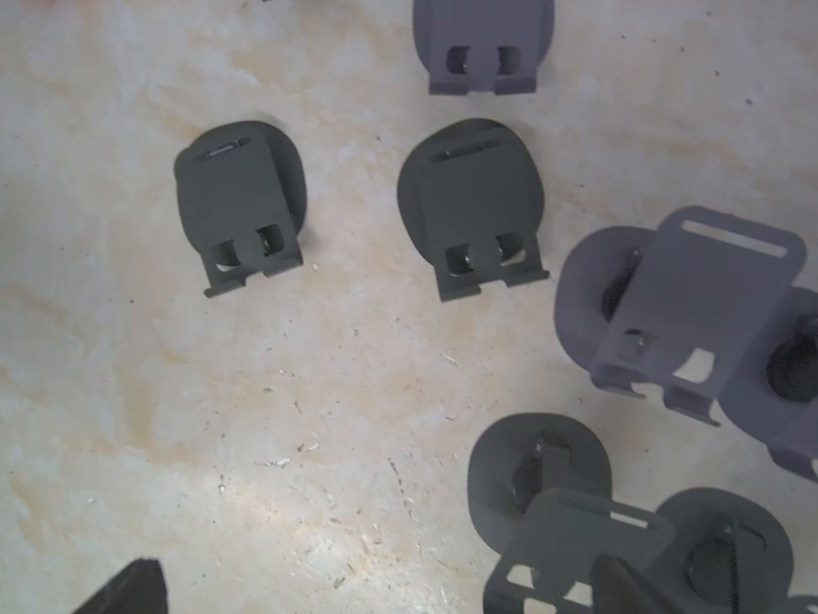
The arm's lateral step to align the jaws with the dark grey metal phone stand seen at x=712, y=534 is 188 millimeters right.
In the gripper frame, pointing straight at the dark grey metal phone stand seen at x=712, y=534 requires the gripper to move down.
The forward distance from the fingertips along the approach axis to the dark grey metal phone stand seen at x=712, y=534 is 113 millimeters.
